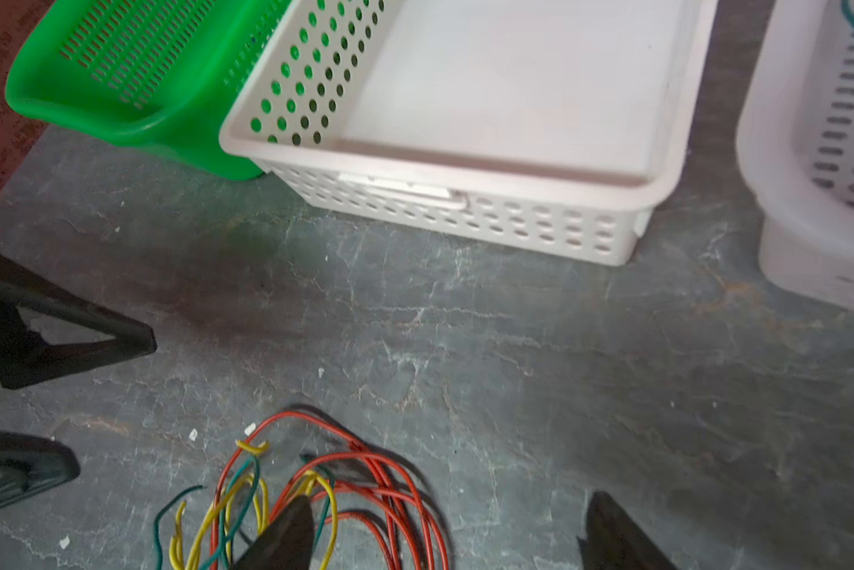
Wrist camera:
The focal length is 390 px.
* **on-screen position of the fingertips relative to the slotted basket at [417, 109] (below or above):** below
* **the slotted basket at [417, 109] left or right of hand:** left
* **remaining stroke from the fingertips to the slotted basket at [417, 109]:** 10.9 inches
